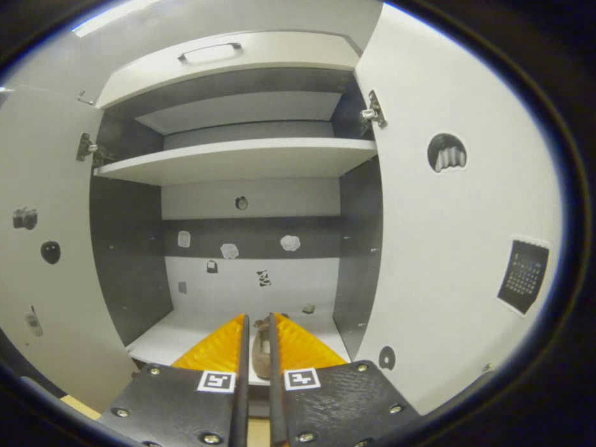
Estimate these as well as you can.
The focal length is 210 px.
the cabinet at (203,316) depth from viewpoint: 50.2 cm.
the spot at pixel (180,139) observed depth: 48.5 cm.
true distance the cabinet at (203,316) to the white shelf at (166,337): 15.6 cm.
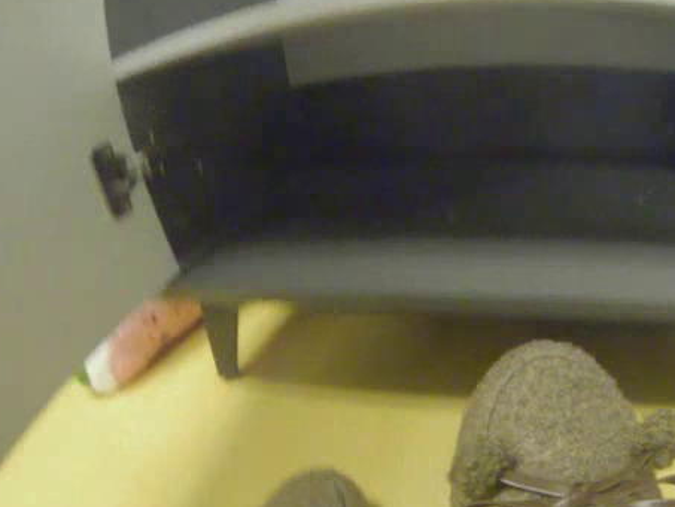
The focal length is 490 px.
the yellow floor at (149,460) depth from viewpoint: 35.3 cm.
the shoe cabinet at (492,281) observed depth: 26.0 cm.
true distance the yellow floor at (149,460) to the spot at pixel (406,294): 27.6 cm.
